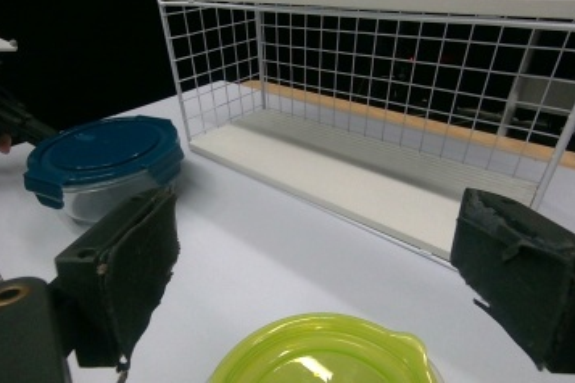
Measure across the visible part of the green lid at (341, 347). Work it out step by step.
Physical size ≈ 8.6 cm
Endpoints: (234, 347), (424, 347)
Size in the image = 424 - 234 = 190 px
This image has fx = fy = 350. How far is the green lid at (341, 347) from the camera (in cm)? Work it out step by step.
Distance = focal length · physical size / size in the image = 350 · 8.6 / 190 = 15.8 cm
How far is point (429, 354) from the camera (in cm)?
23.0
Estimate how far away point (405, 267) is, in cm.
29.5
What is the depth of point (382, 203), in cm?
34.8
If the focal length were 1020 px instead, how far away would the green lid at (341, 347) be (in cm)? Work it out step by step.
Distance = focal length · physical size / size in the image = 1020 · 8.6 / 190 = 46.2 cm
